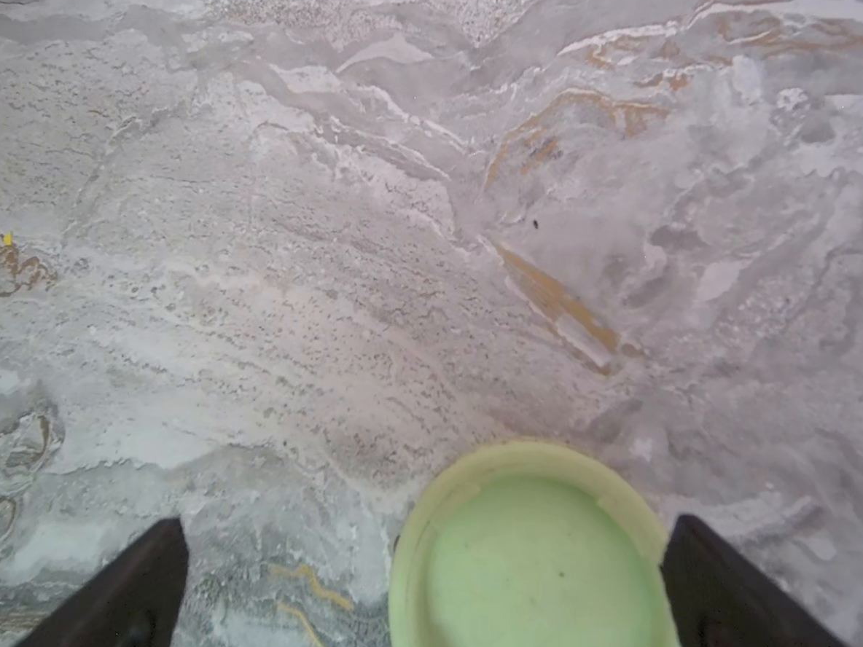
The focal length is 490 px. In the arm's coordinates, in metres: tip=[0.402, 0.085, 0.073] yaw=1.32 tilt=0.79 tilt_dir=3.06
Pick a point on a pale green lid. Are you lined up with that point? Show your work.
Pale green lid: pixel (528, 598)
Spot straight below the gripper: (449, 512)
Gap right in the picture ≈ 0.021 m
Gap up in the picture ≈ -0.020 m
Picture right, in the arm's axes = (cos(yaw), sin(yaw)) = (cos(1.32), sin(1.32)) = (0.248, 0.969)
Picture up, in the arm's axes = (-sin(yaw), cos(yaw)) = (-0.969, 0.248)
Move = gap right × picture right + gap up × picture up = 0.021 × (0.248, 0.969) + (-0.020) × (-0.969, 0.248) = (0.025, 0.015) m
Target = tip + move = (0.402, 0.085) + (0.025, 0.015) = (0.427, 0.100) m
Length of the move = √(0.025² + 0.015²) = 0.029 m
Lined up (within 0.02 m)? 0.029 ≥ 0.02, so no
